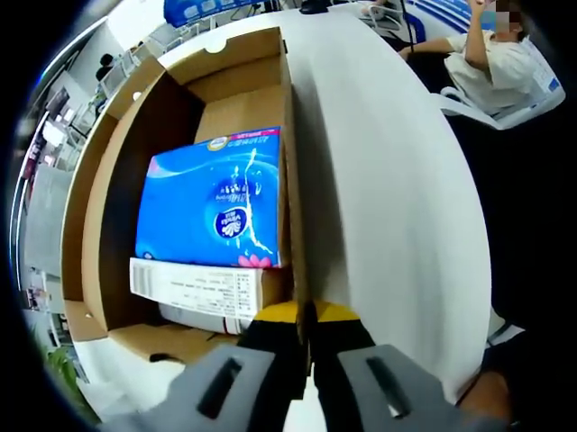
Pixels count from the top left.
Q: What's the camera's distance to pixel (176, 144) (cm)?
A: Close to 17.8cm.
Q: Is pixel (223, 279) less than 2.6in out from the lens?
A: nope
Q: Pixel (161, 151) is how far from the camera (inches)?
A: It's roughly 6.1in from the lens.
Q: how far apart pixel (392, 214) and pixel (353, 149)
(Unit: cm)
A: 7.4cm or so.
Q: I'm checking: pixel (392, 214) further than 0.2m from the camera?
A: nope
